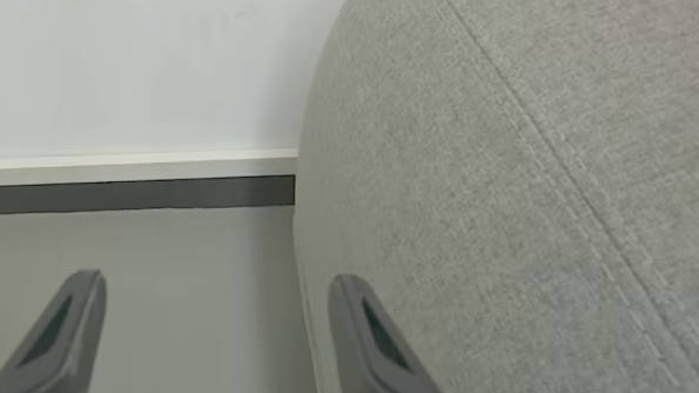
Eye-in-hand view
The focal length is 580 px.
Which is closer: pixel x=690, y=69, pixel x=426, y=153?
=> The nearer to the camera, of pixel x=690, y=69 and pixel x=426, y=153, is pixel x=690, y=69.
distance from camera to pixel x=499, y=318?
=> Relative to the camera, pixel x=499, y=318 sits at a depth of 16.0 centimeters.
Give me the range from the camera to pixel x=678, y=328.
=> From the look of it, pixel x=678, y=328 is 13.4 centimeters from the camera.
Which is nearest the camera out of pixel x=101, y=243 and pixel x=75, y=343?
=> Comparing pixel x=101, y=243 and pixel x=75, y=343, the smaller distance from the camera belongs to pixel x=75, y=343.
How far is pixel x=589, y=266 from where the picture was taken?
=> The depth of pixel x=589, y=266 is 15.2 centimeters.
